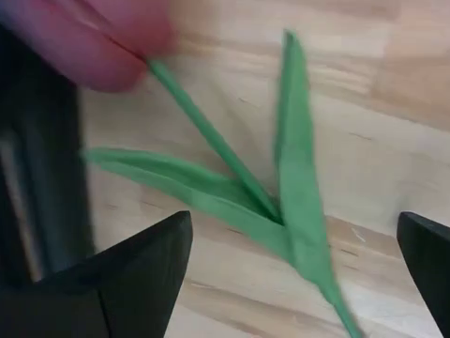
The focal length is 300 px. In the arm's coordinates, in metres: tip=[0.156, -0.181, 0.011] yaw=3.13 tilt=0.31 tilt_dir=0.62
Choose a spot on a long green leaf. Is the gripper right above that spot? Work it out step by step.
Long green leaf: at (213, 192)
Spot straight below the gripper: (303, 202)
Error right in the image ≈ -0.039 m
Error up in the image ≈ -0.002 m
Image right, in the arm's axes = (cos(yaw), sin(yaw)) = (cos(3.13), sin(3.13)) = (-1.000, 0.012)
Image up, in the arm's axes = (-sin(yaw), cos(yaw)) = (-0.012, -1.000)
Move = error right × image right + error up × image up = -0.039 × (-1.000, 0.012) + (-0.002) × (-0.012, -1.000) = (0.039, 0.002) m
Goal = tip + move = (0.156, -0.181) + (0.039, 0.002) = (0.195, -0.179) m
Length of the move = √(0.039² + 0.002²) = 0.039 m
Lined up (within 0.02 m)? 0.039 ≥ 0.02, so no
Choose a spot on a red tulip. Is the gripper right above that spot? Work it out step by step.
Red tulip: at (96, 37)
Spot straight below the gripper: (303, 202)
Error right in the image ≈ -0.062 m
Error up in the image ≈ 0.061 m
Image right, in the arm's axes = (cos(yaw), sin(yaw)) = (cos(3.13), sin(3.13)) = (-1.000, 0.012)
Image up, in the arm's axes = (-sin(yaw), cos(yaw)) = (-0.012, -1.000)
Move = error right × image right + error up × image up = -0.062 × (-1.000, 0.012) + 0.061 × (-0.012, -1.000) = (0.061, -0.062) m
Goal = tip + move = (0.156, -0.181) + (0.061, -0.062) = (0.217, -0.243) m
Length of the move = √(0.061² + (-0.062)²) = 0.087 m
Lined up (within 0.02 m)? 0.087 ≥ 0.02, so no
